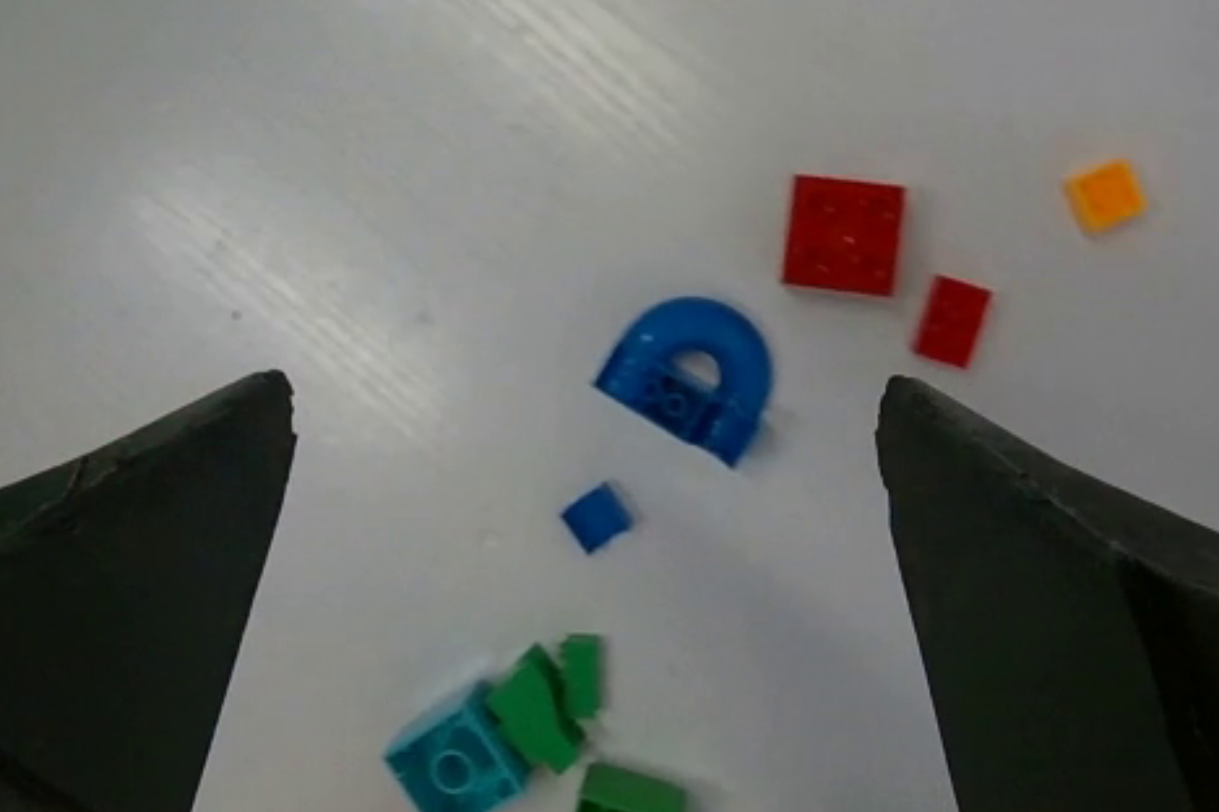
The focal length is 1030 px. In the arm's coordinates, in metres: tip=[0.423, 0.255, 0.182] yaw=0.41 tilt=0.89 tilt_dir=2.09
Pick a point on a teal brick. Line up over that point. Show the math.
Teal brick: at (454, 761)
Going straight down, the gripper lands at: (673, 341)
Error right in the picture ≈ -0.065 m
Error up in the picture ≈ -0.128 m
Picture right, in the arm's axes = (cos(yaw), sin(yaw)) = (cos(0.41), sin(0.41)) = (0.917, 0.399)
Picture up, in the arm's axes = (-sin(yaw), cos(yaw)) = (-0.399, 0.917)
Move = error right × picture right + error up × picture up = -0.065 × (0.917, 0.399) + (-0.128) × (-0.399, 0.917) = (-0.009, -0.143) m
New position = tip + move = (0.423, 0.255) + (-0.009, -0.143) = (0.414, 0.112) m
Distance to move = √((-0.009)² + (-0.143)²) = 0.143 m
Already lined up (within 0.02 m)? 0.143 ≥ 0.02, so no
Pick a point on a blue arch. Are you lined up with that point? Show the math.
Blue arch: at (688, 376)
Going straight down, the gripper lands at: (673, 341)
Error right in the picture ≈ 0.004 m
Error up in the picture ≈ -0.011 m
Picture right, in the arm's axes = (cos(yaw), sin(yaw)) = (cos(0.41), sin(0.41)) = (0.917, 0.399)
Picture up, in the arm's axes = (-sin(yaw), cos(yaw)) = (-0.399, 0.917)
Move = error right × picture right + error up × picture up = 0.004 × (0.917, 0.399) + (-0.011) × (-0.399, 0.917) = (0.008, -0.008) m
New position = tip + move = (0.423, 0.255) + (0.008, -0.008) = (0.431, 0.247) m
Distance to move = √(0.008² + (-0.008)²) = 0.011 m
Lined up (within 0.02 m)? 0.011 < 0.02, so yes
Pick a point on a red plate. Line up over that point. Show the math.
Red plate: at (845, 232)
Going straight down, the gripper lands at: (673, 341)
Error right in the picture ≈ 0.048 m
Error up in the picture ≈ 0.031 m
Picture right, in the arm's axes = (cos(yaw), sin(yaw)) = (cos(0.41), sin(0.41)) = (0.917, 0.399)
Picture up, in the arm's axes = (-sin(yaw), cos(yaw)) = (-0.399, 0.917)
Move = error right × picture right + error up × picture up = 0.048 × (0.917, 0.399) + 0.031 × (-0.399, 0.917) = (0.032, 0.048) m
New position = tip + move = (0.423, 0.255) + (0.032, 0.048) = (0.455, 0.303) m
Distance to move = √(0.032² + 0.048²) = 0.058 m
Already lined up (within 0.02 m)? 0.058 ≥ 0.02, so no
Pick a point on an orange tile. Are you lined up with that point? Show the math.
Orange tile: at (1105, 193)
Going straight down, the gripper lands at: (673, 341)
Error right in the picture ≈ 0.122 m
Error up in the picture ≈ 0.043 m
Picture right, in the arm's axes = (cos(yaw), sin(yaw)) = (cos(0.41), sin(0.41)) = (0.917, 0.399)
Picture up, in the arm's axes = (-sin(yaw), cos(yaw)) = (-0.399, 0.917)
Move = error right × picture right + error up × picture up = 0.122 × (0.917, 0.399) + 0.043 × (-0.399, 0.917) = (0.095, 0.088) m
New position = tip + move = (0.423, 0.255) + (0.095, 0.088) = (0.518, 0.343) m
Distance to move = √(0.095² + 0.088²) = 0.129 m
Lined up (within 0.02 m)? 0.129 ≥ 0.02, so no
